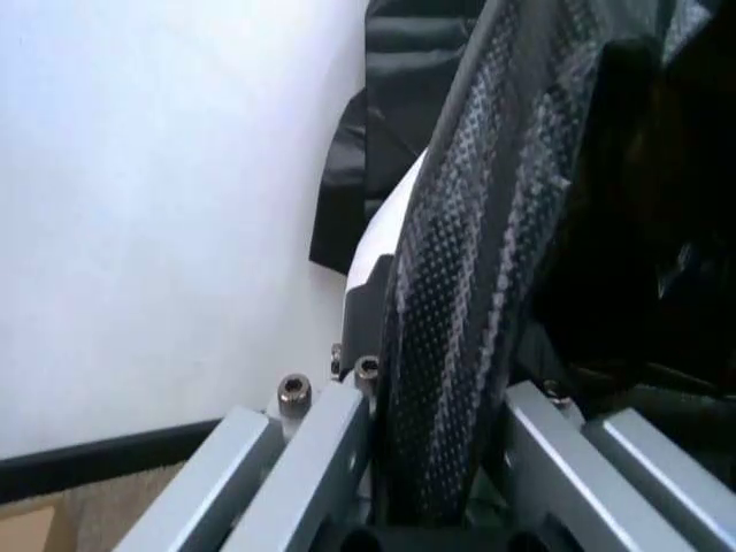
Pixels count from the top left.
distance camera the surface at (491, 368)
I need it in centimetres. 7.4
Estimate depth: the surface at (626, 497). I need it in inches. 2.4
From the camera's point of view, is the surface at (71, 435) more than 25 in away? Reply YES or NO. NO.
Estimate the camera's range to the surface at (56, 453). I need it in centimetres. 46.5
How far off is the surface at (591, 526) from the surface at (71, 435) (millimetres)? 587
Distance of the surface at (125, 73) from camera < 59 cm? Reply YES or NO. YES.
